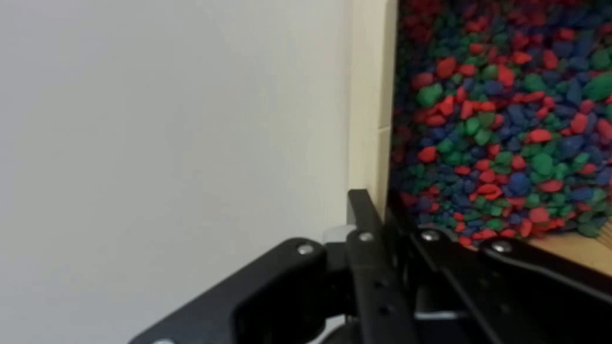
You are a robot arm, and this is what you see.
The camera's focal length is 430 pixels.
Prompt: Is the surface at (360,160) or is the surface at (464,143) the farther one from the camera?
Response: The surface at (464,143)

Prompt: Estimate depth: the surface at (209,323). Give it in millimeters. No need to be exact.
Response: About 92 millimeters

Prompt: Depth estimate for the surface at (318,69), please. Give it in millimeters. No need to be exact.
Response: About 205 millimeters

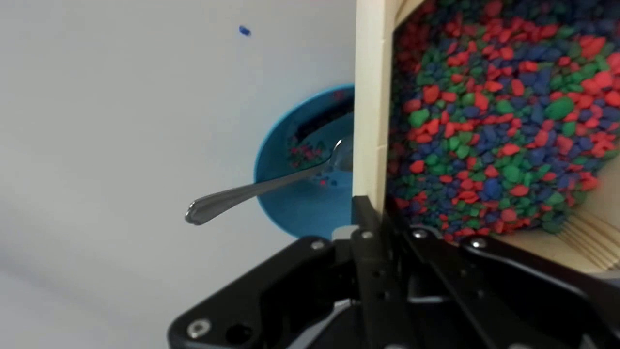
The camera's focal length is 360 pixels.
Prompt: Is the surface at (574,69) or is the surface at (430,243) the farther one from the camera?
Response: The surface at (574,69)

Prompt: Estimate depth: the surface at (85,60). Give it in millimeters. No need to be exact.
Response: About 289 millimeters

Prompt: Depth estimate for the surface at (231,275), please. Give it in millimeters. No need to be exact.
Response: About 483 millimeters

